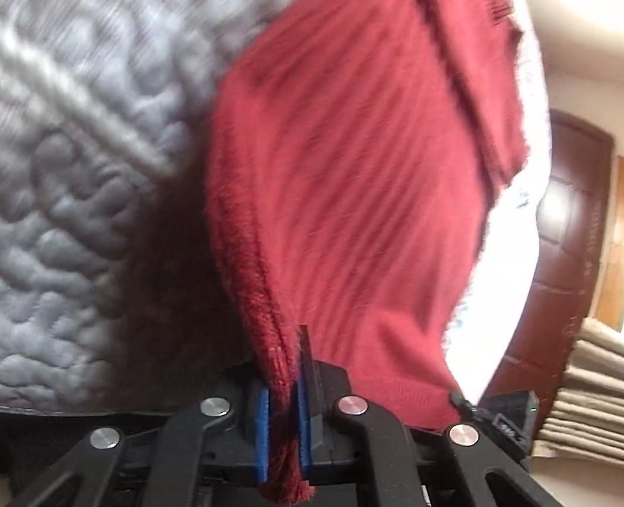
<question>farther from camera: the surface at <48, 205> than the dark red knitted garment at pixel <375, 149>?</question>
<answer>nope</answer>
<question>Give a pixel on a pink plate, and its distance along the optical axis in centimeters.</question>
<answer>can't see any pink plate</answer>
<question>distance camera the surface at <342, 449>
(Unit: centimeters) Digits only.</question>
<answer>7.1</answer>
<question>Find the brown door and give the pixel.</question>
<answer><568, 244></answer>
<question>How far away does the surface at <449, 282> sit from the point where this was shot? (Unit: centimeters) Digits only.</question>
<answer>41.4</answer>
